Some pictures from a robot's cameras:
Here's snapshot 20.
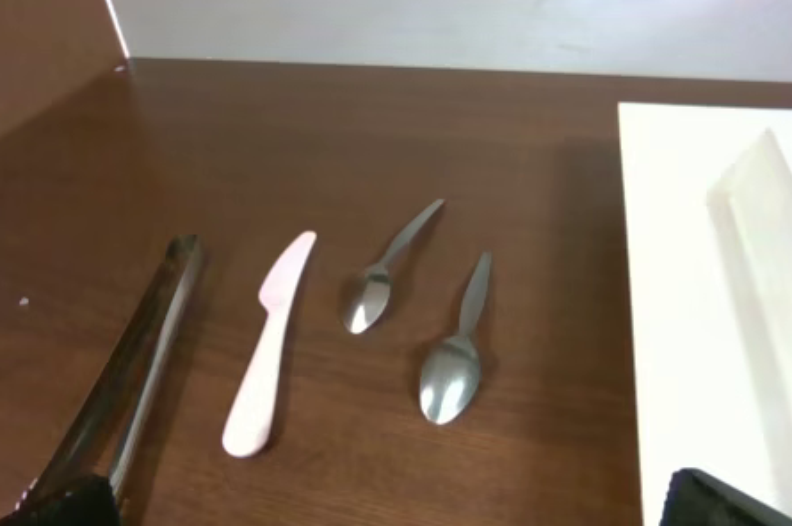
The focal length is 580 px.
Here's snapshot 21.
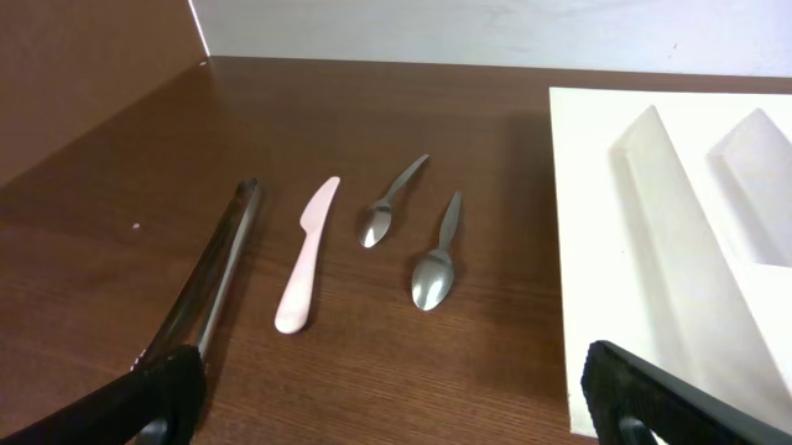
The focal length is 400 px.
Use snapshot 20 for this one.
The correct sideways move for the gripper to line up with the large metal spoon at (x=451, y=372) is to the right.
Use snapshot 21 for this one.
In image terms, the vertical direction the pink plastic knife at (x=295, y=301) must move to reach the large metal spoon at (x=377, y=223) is up.
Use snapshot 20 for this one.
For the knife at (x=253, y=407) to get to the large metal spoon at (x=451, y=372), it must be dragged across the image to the right.
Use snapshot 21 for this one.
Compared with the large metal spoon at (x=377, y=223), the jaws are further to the right in the image.
